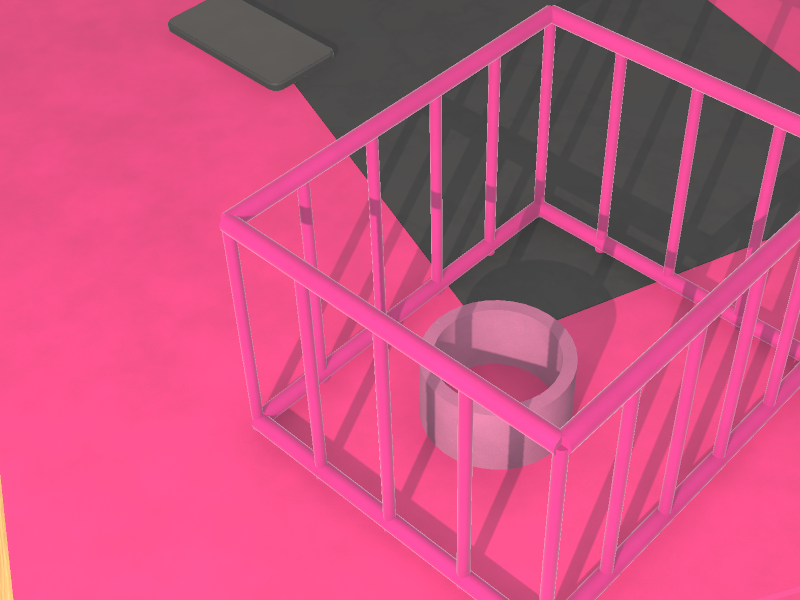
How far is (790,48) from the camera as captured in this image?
1064 millimetres

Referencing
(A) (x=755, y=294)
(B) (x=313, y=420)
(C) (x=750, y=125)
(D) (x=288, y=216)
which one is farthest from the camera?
(C) (x=750, y=125)

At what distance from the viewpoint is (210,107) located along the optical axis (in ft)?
3.37

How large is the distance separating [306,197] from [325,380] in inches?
5.84

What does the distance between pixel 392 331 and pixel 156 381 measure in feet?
0.86

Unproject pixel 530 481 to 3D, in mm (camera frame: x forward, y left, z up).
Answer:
(753, -76, -105)

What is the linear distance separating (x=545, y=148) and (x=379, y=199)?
0.548 ft

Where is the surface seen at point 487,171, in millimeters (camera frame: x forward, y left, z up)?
(842, -57, 83)

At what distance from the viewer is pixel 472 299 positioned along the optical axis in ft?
2.83

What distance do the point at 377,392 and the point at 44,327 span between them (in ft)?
1.00

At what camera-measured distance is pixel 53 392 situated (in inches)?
32.01

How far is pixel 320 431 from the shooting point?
72.6 centimetres

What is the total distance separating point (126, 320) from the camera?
857 mm

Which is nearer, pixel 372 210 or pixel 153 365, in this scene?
pixel 372 210

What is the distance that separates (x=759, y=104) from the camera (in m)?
0.73

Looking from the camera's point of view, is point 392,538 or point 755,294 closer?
point 755,294

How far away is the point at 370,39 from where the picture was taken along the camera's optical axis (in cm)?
108.8
